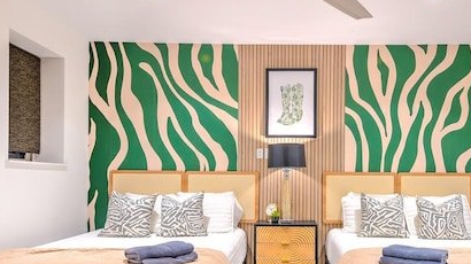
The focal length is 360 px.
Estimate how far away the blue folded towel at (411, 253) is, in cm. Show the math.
Edges: (382, 249), (448, 256)
Physical size ≈ 36.6 cm
Apparent size = √((448 - 382)² + (256 - 249)²) = 66 px
Depth = focal length · physical size / apparent size = 360 · 36.6 / 66 = 199.6 cm
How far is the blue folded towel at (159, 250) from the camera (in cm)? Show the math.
Edges: (124, 253), (194, 247)
Physical size ≈ 38.4 cm
Apparent size = √((194 - 124)² + (253 - 247)²) = 70 px
Depth = focal length · physical size / apparent size = 360 · 38.4 / 70 = 197.5 cm
